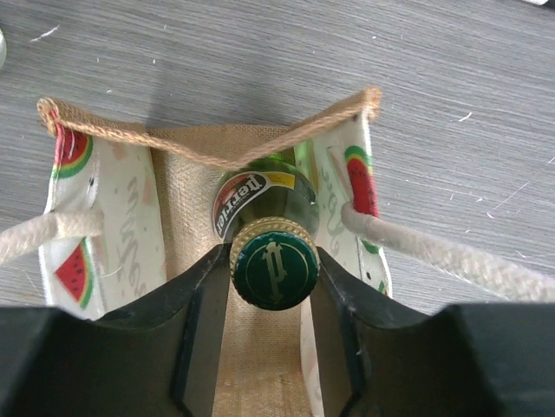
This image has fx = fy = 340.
Pick the nearer of the spot at pixel column 195, row 287 and the spot at pixel column 102, row 64. -> the spot at pixel column 195, row 287
Pick the nearer of the spot at pixel column 149, row 198 and the spot at pixel column 383, row 121. -> the spot at pixel column 149, row 198
Judging from the image, how far is the spot at pixel column 149, row 198 from the spot at pixel column 492, row 156? -> about 285 mm
Compute the norm of the vector from the spot at pixel column 125, row 16 to the spot at pixel column 383, row 121. -> about 220 mm
does the spot at pixel column 552, row 149 exceed 200 mm in distance from the camera
Return a boolean. -> true
How far away does the spot at pixel column 492, row 156 sit from the point where this was shot? -> about 291 mm
What's the depth to the spot at pixel column 125, row 16? -> about 259 mm
Now find how far the spot at pixel column 552, row 149 is from the spot at pixel column 195, row 287. -> about 339 mm
